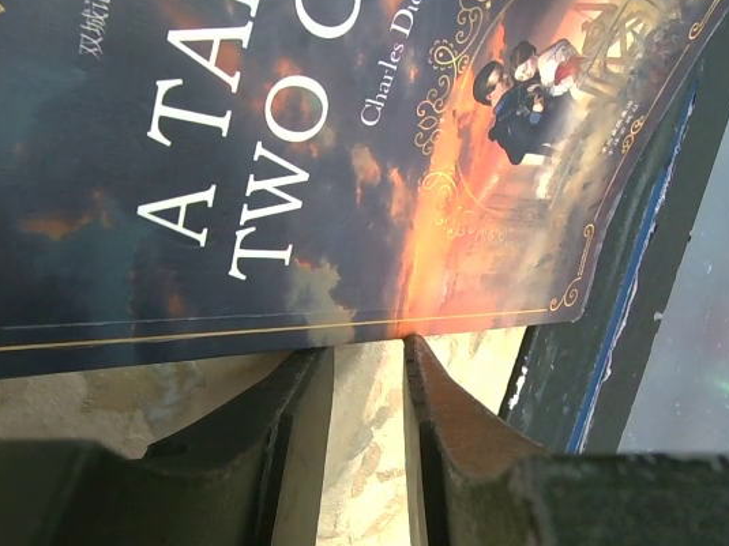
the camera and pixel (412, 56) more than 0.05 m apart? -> yep
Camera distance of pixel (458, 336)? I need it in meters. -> ~0.188 m
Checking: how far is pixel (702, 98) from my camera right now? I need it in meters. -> ~0.249 m
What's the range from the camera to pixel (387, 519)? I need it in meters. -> ~0.189 m
